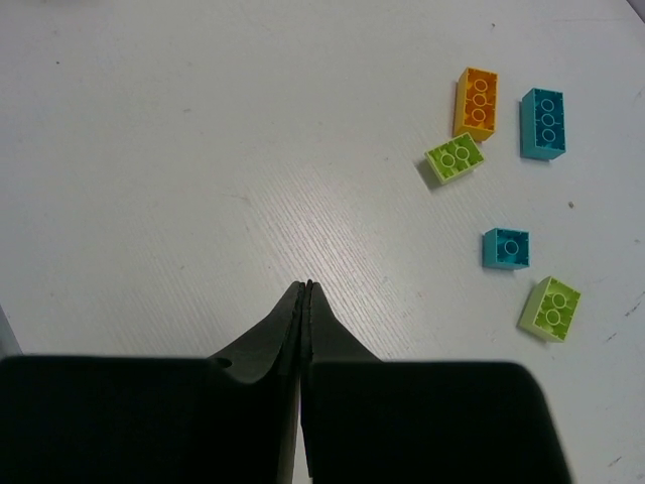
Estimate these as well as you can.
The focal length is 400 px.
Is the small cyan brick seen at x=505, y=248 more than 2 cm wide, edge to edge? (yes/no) yes
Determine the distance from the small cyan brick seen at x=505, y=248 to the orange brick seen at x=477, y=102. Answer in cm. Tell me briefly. Around 14.6 cm, point to point.
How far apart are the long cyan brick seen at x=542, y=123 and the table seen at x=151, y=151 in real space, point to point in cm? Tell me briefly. ~36.2 cm
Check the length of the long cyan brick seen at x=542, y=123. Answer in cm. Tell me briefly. That's around 7.0 cm.
